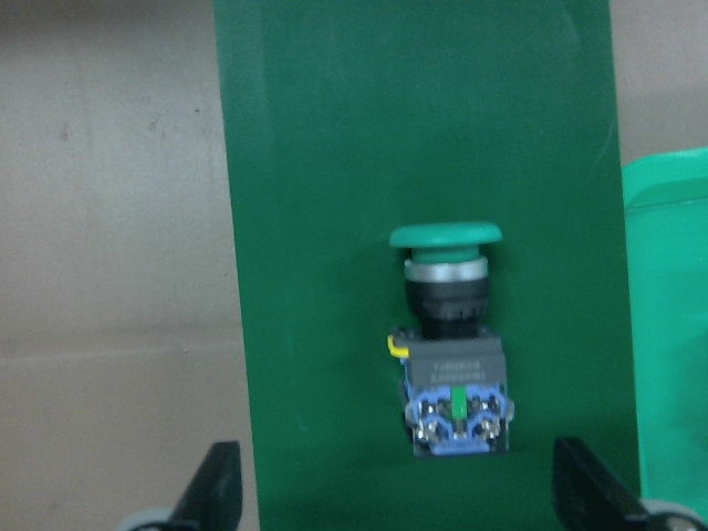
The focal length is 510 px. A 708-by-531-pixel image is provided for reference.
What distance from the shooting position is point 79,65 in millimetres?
258

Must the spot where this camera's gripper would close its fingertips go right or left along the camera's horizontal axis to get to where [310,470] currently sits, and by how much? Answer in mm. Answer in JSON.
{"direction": "left", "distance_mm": 30}

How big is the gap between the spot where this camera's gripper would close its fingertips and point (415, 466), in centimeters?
3.8

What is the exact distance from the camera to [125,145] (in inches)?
10.23

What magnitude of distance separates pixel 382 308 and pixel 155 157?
15.0cm

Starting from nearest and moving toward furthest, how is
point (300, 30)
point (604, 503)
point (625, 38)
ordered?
1. point (604, 503)
2. point (300, 30)
3. point (625, 38)

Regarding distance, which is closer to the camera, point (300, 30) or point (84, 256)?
point (300, 30)

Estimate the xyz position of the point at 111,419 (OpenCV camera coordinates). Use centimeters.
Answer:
(-13.0, 8.2, 26.5)

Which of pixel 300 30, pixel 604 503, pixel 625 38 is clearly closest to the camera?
pixel 604 503

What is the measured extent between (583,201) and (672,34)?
0.143 m

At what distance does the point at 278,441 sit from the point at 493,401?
8.1 cm

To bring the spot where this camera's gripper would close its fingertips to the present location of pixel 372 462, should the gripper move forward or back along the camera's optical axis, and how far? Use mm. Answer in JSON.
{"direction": "forward", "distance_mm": 33}

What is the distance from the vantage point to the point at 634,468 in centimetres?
19.5

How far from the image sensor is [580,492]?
128 millimetres

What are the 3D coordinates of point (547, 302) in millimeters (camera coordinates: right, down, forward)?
(70, 15, 191)

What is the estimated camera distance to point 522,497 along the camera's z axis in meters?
0.194

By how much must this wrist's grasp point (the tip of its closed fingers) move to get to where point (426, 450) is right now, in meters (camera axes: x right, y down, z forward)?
(0.013, 0.008, 0.024)

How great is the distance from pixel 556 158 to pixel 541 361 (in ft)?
0.248

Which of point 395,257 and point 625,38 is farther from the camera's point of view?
point 625,38

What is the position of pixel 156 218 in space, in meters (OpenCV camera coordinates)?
(-0.104, -0.022, 0.261)

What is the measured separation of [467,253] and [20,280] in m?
0.229

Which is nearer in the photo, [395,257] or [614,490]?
[614,490]

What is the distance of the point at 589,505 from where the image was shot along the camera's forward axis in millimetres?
123

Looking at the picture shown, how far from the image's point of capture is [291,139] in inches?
7.35

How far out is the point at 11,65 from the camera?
0.847 feet

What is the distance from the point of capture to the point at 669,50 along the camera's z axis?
0.262 meters

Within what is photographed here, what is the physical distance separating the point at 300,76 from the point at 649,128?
0.188 meters
